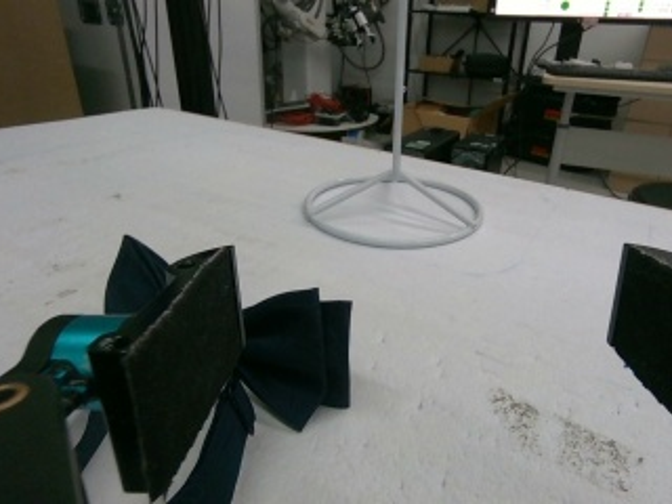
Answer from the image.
From this vantage point, how far off is the surface at (423, 68)?
A. 4.6 ft B. 10.2 ft
B
Distance between the surface at (145, 51) and the surface at (3, 187) please
A. 10.0 ft B. 48.1 ft C. 22.0 ft D. 4.6 ft
D
The surface at (143, 143): less than 3 ft from camera?
A. Yes B. No
A
Which one's nearer, the surface at (145, 51) or the surface at (379, 442)?
A. the surface at (145, 51) B. the surface at (379, 442)
B
The surface at (3, 187): less than 0.61 ft from camera?
A. No B. Yes
A
quick check: the surface at (540, 122) or the surface at (576, 32) closer to cam?
A. the surface at (576, 32) B. the surface at (540, 122)
A
Calculate the distance from the surface at (576, 32) to the surface at (540, 122).
A. 5.2 ft B. 3.2 ft C. 1.9 ft
B
